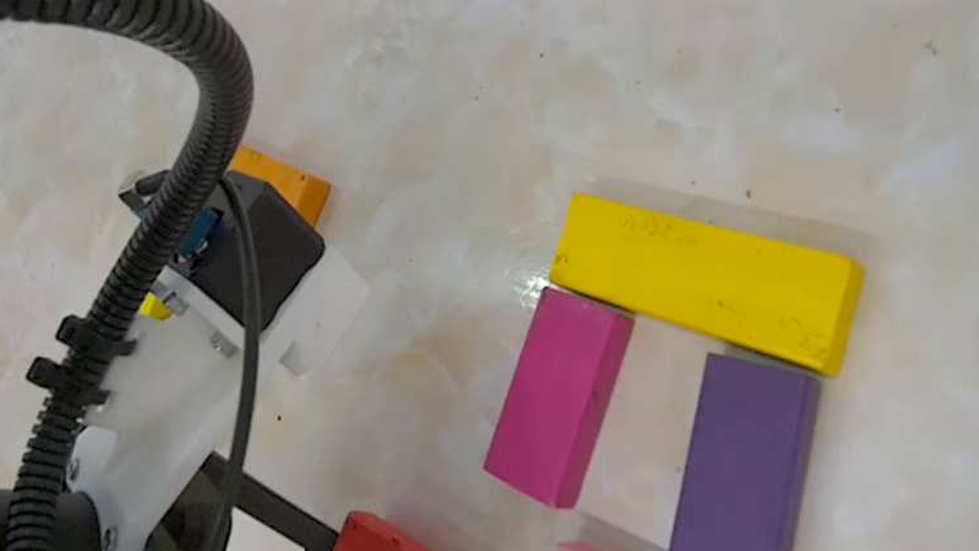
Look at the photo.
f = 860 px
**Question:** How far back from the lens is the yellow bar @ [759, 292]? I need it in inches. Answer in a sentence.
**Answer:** Relative to the camera, the yellow bar @ [759, 292] sits at a depth of 9.8 inches.

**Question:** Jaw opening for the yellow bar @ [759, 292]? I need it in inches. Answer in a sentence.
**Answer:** The yellow bar @ [759, 292] has a width of 1.2 inches.

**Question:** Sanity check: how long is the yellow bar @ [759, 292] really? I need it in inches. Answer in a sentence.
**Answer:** The longest side of the yellow bar @ [759, 292] is approximately 3.6 inches.

